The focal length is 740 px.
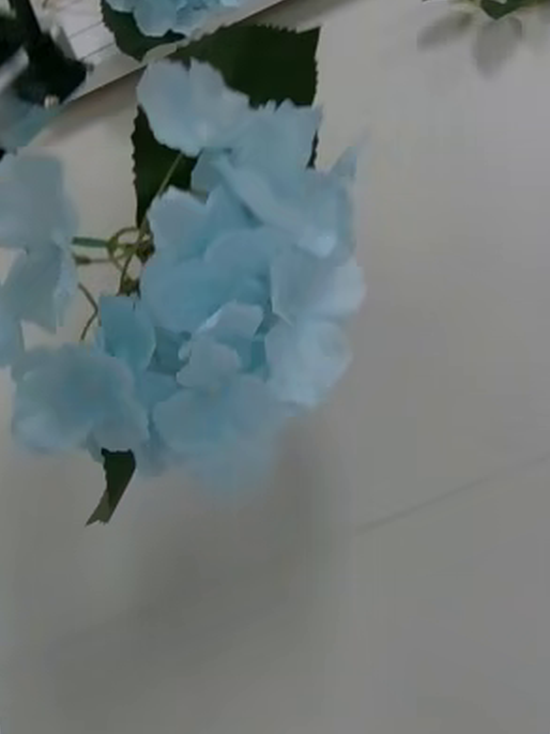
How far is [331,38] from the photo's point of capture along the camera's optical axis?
58.7 centimetres

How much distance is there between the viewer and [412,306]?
433 millimetres

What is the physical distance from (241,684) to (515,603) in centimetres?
13.4

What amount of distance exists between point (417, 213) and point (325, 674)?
280 mm

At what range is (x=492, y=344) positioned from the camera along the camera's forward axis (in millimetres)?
405

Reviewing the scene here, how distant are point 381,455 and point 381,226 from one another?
0.16 metres

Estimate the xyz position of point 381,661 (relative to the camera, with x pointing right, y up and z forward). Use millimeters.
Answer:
(49, -135, 340)

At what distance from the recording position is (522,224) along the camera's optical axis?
0.44 meters

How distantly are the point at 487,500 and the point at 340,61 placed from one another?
1.216 feet

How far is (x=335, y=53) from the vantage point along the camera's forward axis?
577mm

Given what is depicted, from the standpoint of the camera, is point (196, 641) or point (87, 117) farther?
point (87, 117)

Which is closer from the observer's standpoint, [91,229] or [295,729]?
[295,729]

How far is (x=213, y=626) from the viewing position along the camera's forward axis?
372mm

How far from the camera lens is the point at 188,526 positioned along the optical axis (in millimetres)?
405

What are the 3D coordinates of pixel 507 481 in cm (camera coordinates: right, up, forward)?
(11.4, -5.6, 36.5)

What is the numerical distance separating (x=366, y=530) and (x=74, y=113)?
1.532 ft

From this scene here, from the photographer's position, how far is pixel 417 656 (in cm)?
33.7

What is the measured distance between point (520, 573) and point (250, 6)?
1.591 feet

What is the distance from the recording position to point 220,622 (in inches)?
14.62

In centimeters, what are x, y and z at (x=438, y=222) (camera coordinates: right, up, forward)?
(10.1, 9.0, 45.9)

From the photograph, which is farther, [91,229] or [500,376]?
[91,229]
